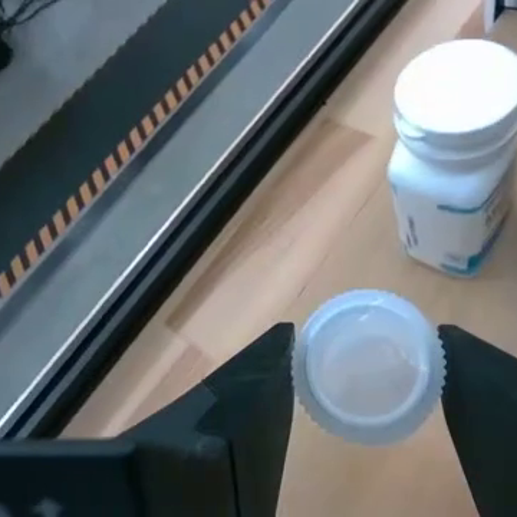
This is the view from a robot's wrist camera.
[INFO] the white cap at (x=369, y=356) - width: 3.2cm
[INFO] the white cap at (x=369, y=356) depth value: 9.9cm
